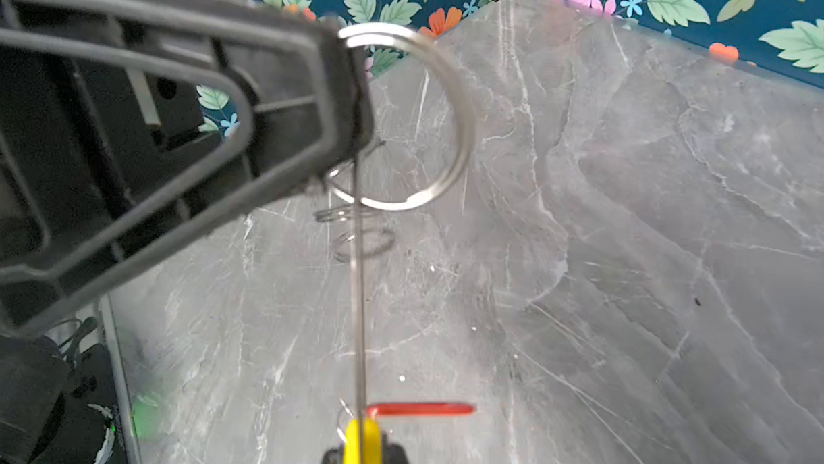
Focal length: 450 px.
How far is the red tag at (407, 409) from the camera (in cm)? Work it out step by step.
Physical size: about 8.3 cm
Opposite edges: (367, 411), (476, 407)
Size in the image = sqrt((476 - 367)^2 + (411 - 407)^2) = 109 px
Distance from the camera = focal length * physical size / size in the image = 450 * 8.3 / 109 = 34.3 cm
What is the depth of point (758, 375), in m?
0.318
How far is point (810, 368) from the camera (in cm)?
31.2
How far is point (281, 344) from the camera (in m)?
0.430
